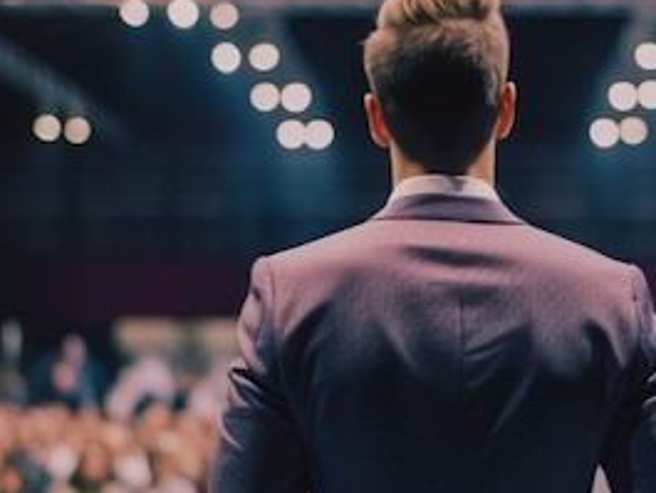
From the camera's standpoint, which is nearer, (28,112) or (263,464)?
(263,464)

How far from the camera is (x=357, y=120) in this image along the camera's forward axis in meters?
18.3

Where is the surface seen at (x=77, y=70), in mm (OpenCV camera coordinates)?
(-3196, -2256, 17754)

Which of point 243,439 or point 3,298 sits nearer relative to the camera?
point 243,439

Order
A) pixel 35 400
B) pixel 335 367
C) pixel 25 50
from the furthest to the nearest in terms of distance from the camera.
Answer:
1. pixel 25 50
2. pixel 35 400
3. pixel 335 367

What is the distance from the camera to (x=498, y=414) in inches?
49.9

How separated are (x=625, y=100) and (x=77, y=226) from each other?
7531mm

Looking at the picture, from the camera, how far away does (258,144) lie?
60.5 feet

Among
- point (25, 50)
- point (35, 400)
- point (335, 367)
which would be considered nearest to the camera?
point (335, 367)

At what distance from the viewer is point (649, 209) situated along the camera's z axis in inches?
703

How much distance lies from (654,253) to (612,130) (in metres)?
2.51

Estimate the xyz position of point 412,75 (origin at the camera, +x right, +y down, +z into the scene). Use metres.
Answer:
(0.08, -0.17, 1.35)

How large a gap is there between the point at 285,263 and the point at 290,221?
1654 cm

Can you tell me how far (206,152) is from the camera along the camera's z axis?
18.5 metres

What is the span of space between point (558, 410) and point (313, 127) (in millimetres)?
14508

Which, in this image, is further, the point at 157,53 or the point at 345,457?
the point at 157,53

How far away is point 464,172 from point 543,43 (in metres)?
17.2

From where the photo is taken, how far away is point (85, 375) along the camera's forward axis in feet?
43.9

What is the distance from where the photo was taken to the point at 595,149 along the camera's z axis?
17858 mm

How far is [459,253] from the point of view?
4.30 ft

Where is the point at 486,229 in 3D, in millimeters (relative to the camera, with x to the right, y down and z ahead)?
(158, -17, 1337)

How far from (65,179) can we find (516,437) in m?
17.7

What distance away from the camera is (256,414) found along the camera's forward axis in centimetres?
131
